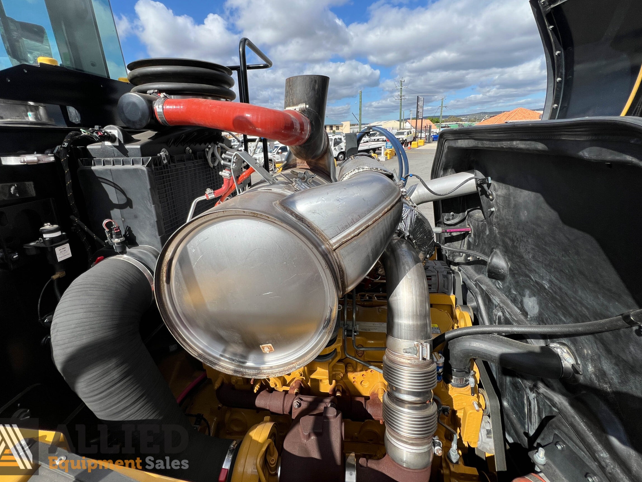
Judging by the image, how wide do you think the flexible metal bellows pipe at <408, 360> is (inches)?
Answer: I'd put it at 4.4 inches.
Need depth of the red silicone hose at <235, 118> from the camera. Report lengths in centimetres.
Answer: It's 90.8 centimetres away.
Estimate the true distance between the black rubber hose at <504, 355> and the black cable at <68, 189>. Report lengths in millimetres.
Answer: Just about 1289 millimetres.
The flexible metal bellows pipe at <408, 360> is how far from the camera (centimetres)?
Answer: The camera is 80.8 centimetres from the flexible metal bellows pipe at <408, 360>.
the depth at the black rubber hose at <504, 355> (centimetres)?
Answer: About 90.7 centimetres.
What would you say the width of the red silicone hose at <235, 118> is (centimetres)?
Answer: Around 7.9 centimetres across.
